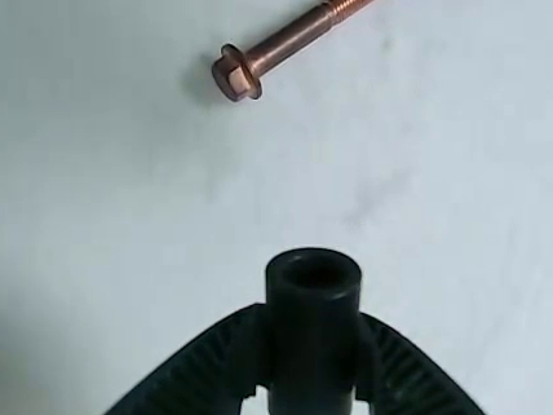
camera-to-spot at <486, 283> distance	0.225 meters
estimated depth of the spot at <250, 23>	0.215 meters
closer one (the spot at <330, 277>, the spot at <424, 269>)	the spot at <330, 277>
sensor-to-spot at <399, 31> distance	0.223 meters
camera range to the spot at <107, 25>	0.207 meters
